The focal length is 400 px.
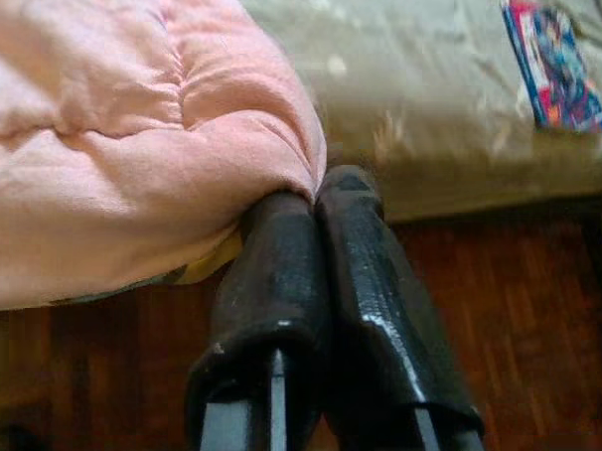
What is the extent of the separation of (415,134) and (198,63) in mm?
426

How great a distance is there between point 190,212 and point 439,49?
537 millimetres

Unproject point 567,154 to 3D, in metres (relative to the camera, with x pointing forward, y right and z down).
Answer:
(0.611, 0.406, -0.108)

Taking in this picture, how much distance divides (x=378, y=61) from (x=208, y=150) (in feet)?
1.403

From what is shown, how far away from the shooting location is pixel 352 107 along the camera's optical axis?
429mm

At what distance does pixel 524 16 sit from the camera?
642 millimetres

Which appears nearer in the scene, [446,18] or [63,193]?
[63,193]

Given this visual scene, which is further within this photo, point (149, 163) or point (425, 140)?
point (425, 140)

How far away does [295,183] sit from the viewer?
0.077 meters

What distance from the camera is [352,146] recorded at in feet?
1.464

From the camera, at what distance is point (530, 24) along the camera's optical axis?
645mm

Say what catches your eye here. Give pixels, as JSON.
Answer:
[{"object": "quilt", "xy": [127, 140]}]

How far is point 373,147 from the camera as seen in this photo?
45.9 centimetres

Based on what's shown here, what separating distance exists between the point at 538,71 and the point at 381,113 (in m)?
0.342

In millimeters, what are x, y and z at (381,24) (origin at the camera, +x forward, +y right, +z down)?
(474, 96, -240)

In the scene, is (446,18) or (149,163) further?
(446,18)

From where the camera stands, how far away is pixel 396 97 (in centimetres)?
46.3

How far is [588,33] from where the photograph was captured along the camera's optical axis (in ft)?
2.357
